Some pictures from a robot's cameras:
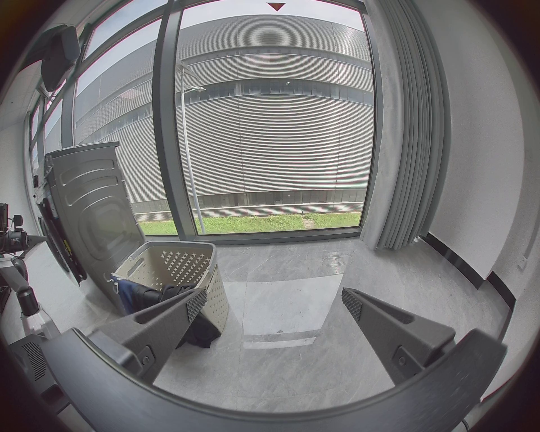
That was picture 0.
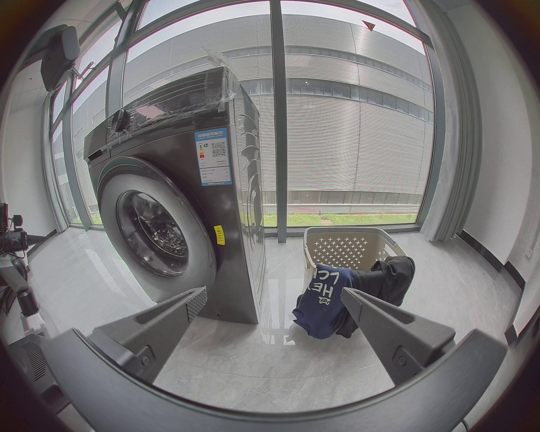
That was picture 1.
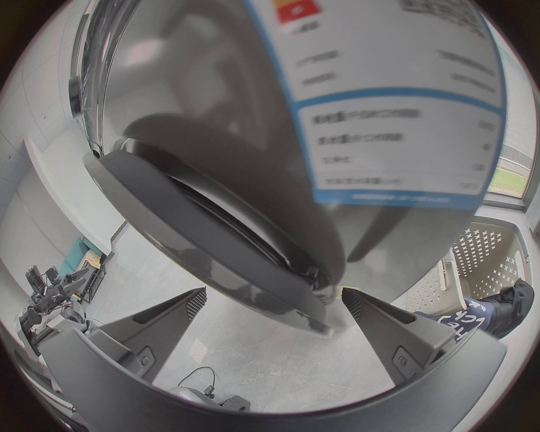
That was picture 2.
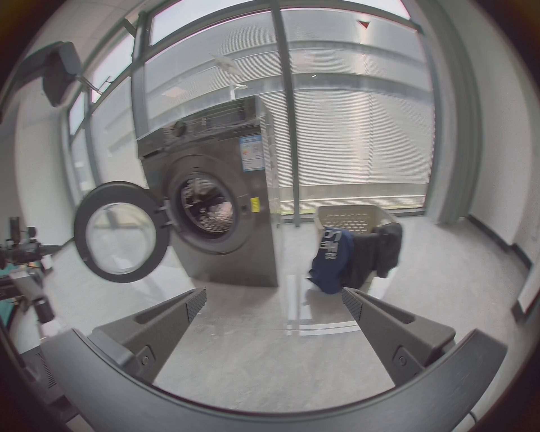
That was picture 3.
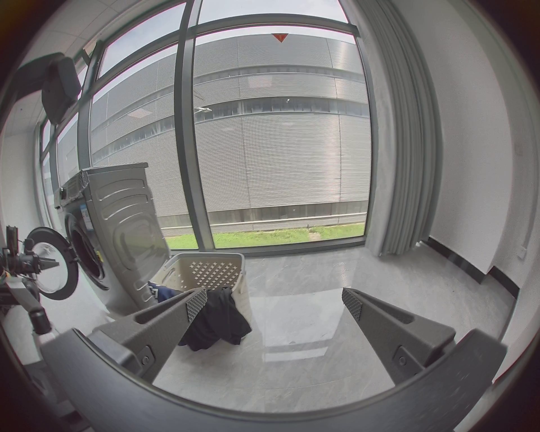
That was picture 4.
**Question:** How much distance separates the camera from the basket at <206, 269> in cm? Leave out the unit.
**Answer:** 69.1

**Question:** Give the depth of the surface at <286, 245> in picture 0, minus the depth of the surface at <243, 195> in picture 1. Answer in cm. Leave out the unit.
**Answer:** 76.4

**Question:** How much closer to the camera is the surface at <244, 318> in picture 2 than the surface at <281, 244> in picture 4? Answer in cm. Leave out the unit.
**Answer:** 71.6

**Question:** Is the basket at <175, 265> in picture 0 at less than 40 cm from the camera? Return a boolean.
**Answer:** false

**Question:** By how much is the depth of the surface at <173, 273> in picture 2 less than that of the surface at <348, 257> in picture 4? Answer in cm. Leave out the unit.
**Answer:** 14.8

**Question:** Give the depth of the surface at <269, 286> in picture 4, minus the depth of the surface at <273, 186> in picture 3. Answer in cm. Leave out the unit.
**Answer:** 33.5

